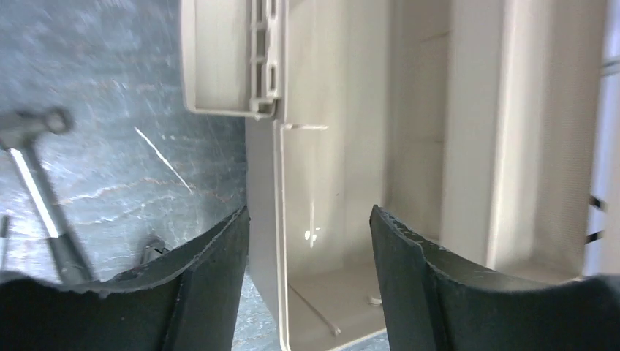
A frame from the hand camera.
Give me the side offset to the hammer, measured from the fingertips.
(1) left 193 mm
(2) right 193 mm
(1)

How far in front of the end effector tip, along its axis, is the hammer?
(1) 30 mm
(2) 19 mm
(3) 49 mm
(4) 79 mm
(4)

